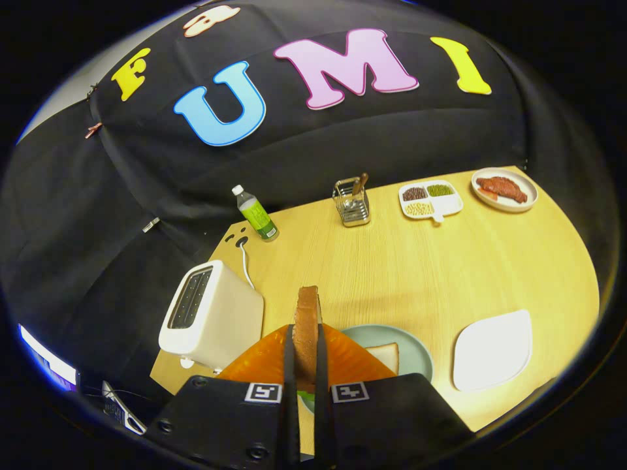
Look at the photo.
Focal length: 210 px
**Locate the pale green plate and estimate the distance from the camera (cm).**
(x=417, y=349), 24 cm

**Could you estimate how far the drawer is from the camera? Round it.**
The camera can't see the drawer from here.

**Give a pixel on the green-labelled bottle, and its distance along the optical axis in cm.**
(x=256, y=214), 60 cm

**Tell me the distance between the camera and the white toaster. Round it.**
27 cm

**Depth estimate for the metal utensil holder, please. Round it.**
51 cm

